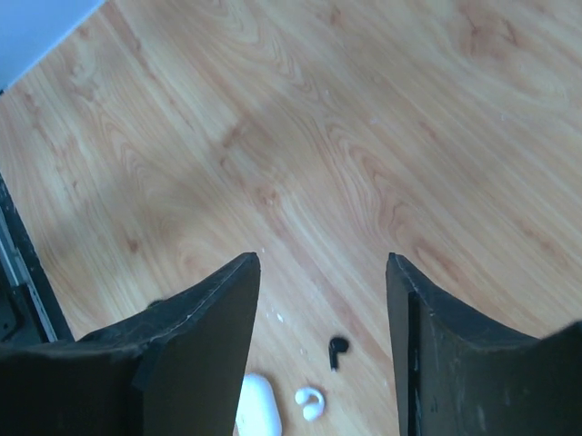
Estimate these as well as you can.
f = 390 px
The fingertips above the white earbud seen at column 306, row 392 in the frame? Yes.
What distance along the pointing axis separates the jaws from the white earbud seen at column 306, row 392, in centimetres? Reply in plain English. Along the tool axis, the white earbud seen at column 306, row 392 sits beyond the tool tip by 2.1 cm.
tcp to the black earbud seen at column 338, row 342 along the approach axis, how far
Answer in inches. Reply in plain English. The gripper's remaining advance to be level with the black earbud seen at column 338, row 342 is 2.2 in.
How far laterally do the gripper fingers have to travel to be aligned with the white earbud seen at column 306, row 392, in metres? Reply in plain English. Lining my fingers up with the white earbud seen at column 306, row 392 takes a sideways move of 0.018 m to the left.
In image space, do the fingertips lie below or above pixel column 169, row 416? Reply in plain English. In the photo, the fingertips are above pixel column 169, row 416.
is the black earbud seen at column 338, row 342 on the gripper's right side yes
